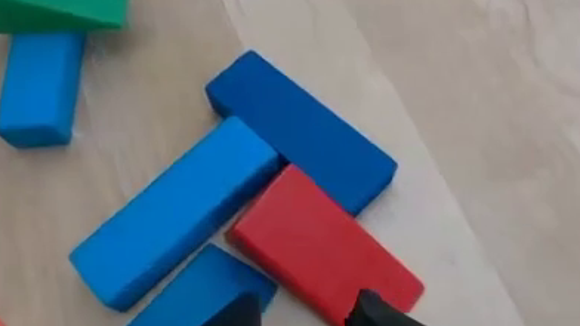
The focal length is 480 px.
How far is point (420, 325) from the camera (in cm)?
8.6
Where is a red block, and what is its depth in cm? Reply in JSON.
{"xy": [296, 233], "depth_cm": 14.6}
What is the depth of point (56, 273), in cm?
17.2
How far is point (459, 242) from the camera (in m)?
0.160
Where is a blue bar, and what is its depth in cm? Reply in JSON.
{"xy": [210, 282], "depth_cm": 15.5}
